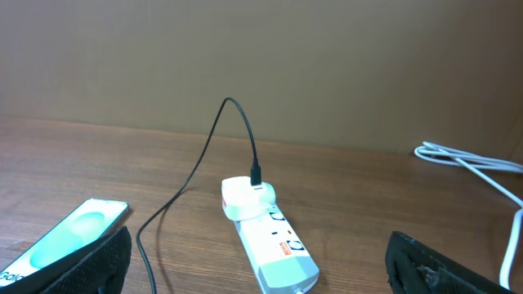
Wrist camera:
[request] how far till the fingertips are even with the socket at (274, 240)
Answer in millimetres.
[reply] ~169 millimetres
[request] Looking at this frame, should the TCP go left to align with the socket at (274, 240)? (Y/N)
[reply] N
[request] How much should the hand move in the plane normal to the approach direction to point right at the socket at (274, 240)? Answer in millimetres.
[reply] 17 millimetres right, then 162 millimetres down
